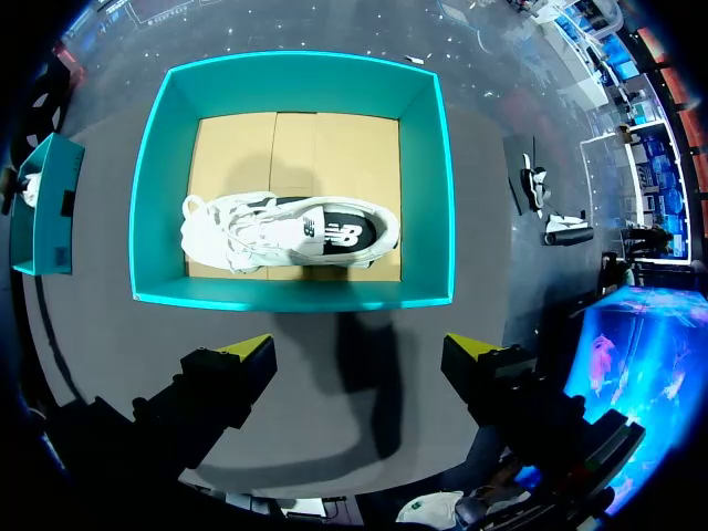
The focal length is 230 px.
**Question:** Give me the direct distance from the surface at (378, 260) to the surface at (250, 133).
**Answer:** roughly 29.5 cm

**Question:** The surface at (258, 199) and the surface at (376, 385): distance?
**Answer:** roughly 36.4 cm

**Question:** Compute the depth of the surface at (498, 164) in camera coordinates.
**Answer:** roughly 42.8 cm

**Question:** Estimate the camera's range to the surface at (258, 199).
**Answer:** roughly 26.9 cm

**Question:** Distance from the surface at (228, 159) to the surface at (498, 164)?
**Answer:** roughly 53.7 cm

